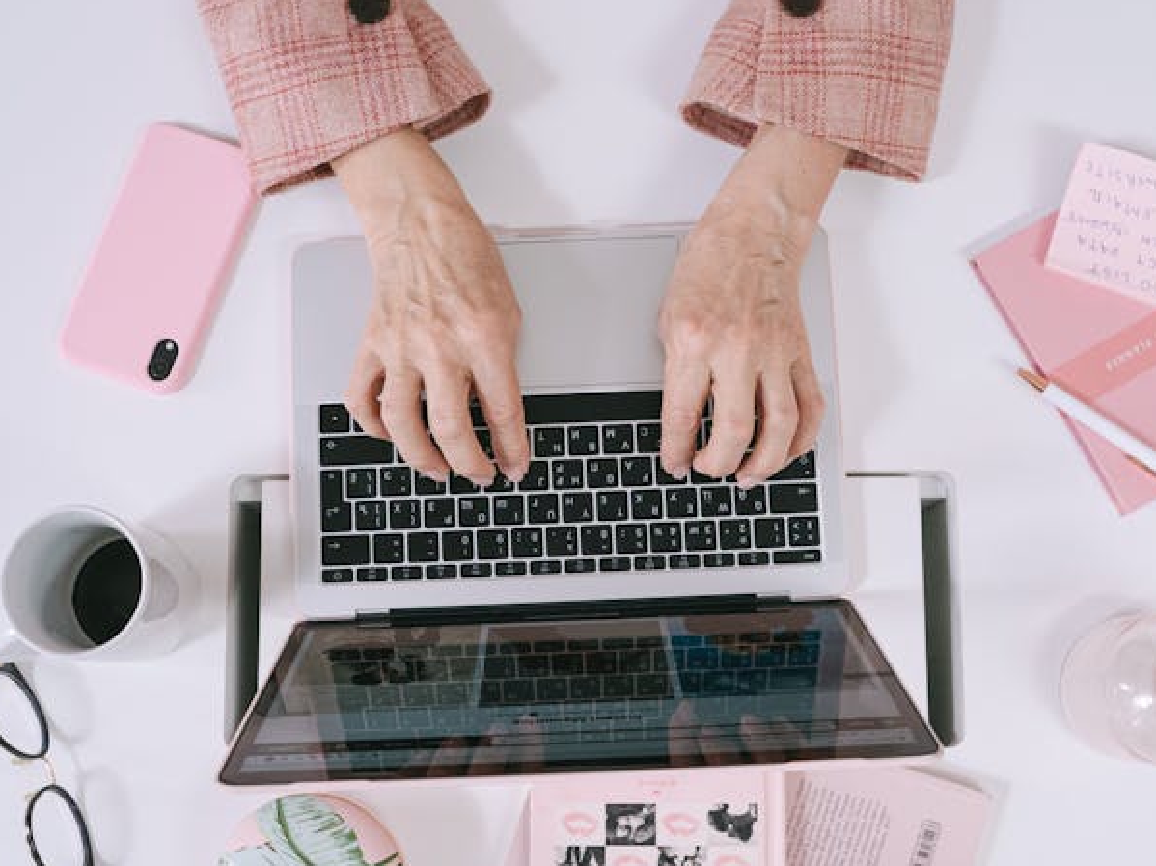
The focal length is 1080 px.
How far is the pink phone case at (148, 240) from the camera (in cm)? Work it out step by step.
Opposite edges: (215, 133), (115, 379)
Real span ≈ 19.8 cm
Span in the image = sqrt((215 - 115)^2 + (379 - 133)^2) = 266 px
Depth = focal length * real span / span in the image = 1080 * 19.8 / 266 = 80.4 cm
